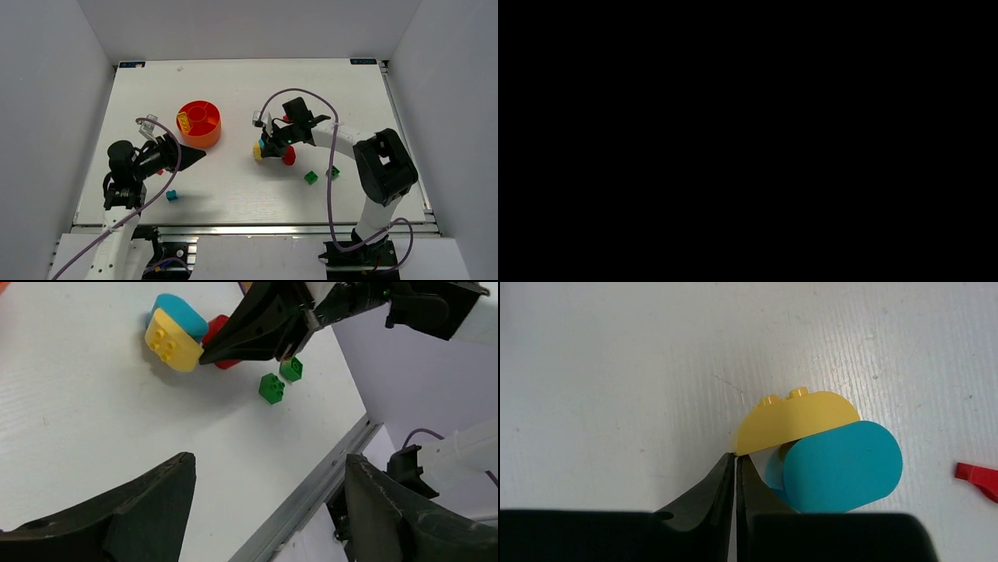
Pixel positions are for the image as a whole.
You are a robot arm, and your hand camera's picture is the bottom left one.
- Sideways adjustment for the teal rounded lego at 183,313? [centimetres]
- Left: 9.7 centimetres
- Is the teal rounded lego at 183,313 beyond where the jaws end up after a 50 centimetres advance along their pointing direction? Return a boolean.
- False
